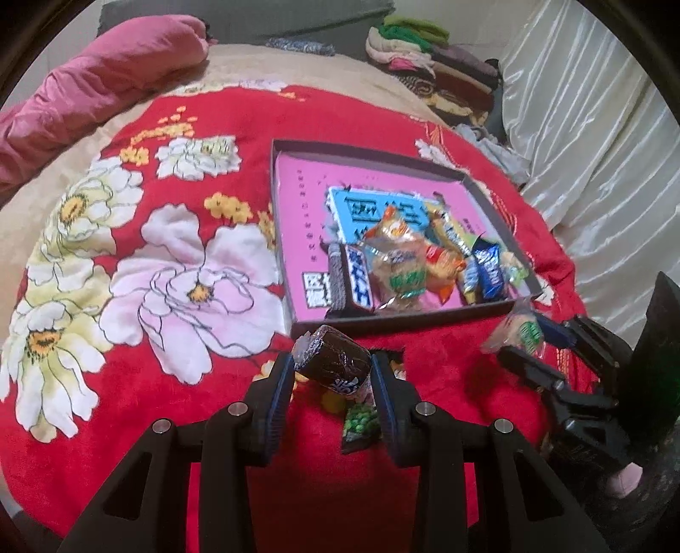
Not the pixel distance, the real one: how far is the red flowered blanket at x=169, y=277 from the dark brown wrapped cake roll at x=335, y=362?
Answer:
0.154 m
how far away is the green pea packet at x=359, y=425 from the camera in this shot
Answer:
0.148 m
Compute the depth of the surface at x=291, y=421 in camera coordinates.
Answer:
0.145 m
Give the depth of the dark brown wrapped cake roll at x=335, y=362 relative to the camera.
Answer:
0.113 m
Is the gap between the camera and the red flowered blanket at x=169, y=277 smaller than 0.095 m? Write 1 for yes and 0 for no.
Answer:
0
